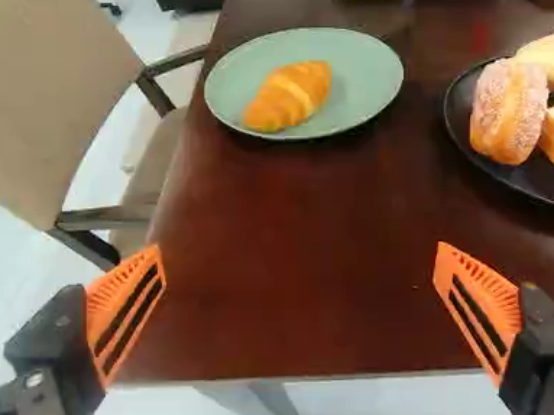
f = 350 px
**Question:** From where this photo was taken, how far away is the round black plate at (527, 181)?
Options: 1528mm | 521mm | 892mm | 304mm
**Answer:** 304mm

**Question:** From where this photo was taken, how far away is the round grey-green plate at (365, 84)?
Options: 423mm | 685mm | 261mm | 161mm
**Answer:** 423mm

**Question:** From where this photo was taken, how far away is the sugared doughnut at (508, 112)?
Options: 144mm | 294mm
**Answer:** 294mm

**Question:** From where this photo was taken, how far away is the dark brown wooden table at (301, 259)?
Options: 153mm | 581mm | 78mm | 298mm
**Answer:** 298mm

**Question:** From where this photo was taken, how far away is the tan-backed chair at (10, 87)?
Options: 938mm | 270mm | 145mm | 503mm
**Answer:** 503mm

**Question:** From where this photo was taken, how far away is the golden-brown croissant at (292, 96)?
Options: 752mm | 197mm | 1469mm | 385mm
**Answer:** 385mm

